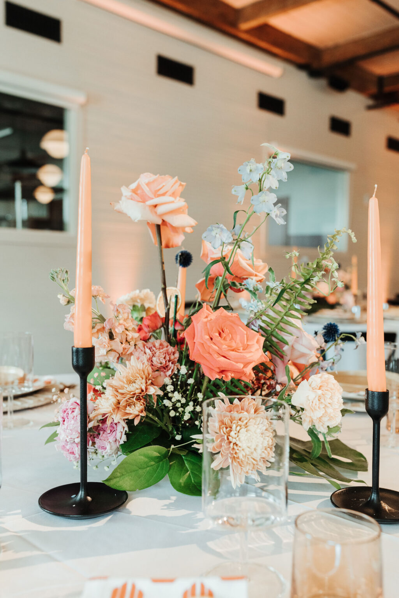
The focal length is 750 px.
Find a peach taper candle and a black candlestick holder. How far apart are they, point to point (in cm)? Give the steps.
Peach taper candle: pixel (375, 301), depth ≈ 86.1 cm
Black candlestick holder: pixel (84, 490), depth ≈ 88.5 cm
Offset in the image plane ≈ 40.4 cm
Depth offset = 88.5 - 86.1 = 2.4 cm
Straight-line distance = √(offset in the image plane² + depth offset²) = √(40.4² + 2.4²) = 40.5 cm
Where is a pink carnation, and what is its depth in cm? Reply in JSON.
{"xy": [70, 427], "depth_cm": 93.0}
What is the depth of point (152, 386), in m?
0.93
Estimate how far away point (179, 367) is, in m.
0.97
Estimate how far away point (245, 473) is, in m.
0.77
